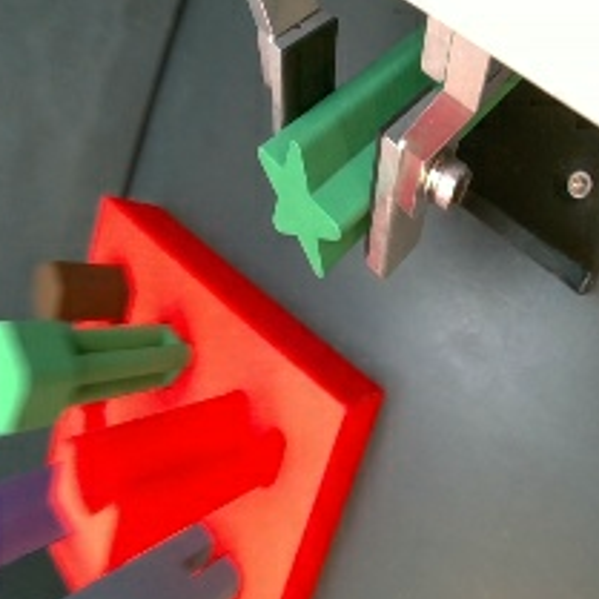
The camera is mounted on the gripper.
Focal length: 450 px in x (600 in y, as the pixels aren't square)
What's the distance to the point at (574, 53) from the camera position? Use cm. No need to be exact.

6 centimetres

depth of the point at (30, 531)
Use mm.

238 millimetres

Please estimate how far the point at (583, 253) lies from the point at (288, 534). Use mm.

184 millimetres

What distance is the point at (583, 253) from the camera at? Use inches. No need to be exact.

8 inches

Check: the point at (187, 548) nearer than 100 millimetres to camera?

no

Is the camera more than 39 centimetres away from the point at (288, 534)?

no

